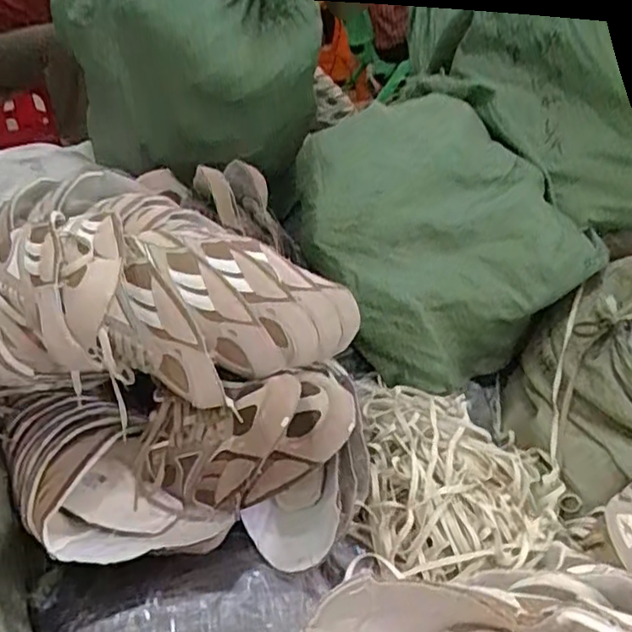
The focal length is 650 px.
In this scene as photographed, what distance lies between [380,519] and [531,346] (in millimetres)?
492

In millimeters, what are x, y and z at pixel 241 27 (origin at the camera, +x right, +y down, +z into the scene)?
(-152, -587, 1314)

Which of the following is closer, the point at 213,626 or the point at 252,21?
the point at 213,626

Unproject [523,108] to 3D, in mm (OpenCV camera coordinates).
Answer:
(404, -404, 1261)

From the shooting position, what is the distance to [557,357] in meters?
1.079

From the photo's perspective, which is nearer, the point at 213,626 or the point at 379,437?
the point at 213,626

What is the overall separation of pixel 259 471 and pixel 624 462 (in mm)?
529

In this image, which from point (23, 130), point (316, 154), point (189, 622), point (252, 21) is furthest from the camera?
point (23, 130)

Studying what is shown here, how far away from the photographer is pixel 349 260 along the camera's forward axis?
100.9cm

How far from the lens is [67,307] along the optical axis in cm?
60.7

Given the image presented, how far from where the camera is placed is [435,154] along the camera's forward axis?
3.598 feet

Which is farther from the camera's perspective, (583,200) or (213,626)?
(583,200)

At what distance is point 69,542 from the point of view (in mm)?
693

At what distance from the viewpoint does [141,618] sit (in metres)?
0.645

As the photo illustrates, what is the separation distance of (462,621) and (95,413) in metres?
0.561

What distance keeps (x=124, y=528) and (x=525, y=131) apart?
3.339 ft

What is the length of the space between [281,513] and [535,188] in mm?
723

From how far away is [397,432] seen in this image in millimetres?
870

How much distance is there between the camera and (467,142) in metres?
1.119

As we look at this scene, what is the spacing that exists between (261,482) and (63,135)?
4.885ft

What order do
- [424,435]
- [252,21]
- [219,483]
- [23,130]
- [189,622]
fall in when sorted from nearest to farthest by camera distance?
1. [189,622]
2. [219,483]
3. [424,435]
4. [252,21]
5. [23,130]

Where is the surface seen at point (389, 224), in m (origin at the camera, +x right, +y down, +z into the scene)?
(0.117, -0.146, 1.030)

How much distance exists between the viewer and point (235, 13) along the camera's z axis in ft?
4.229
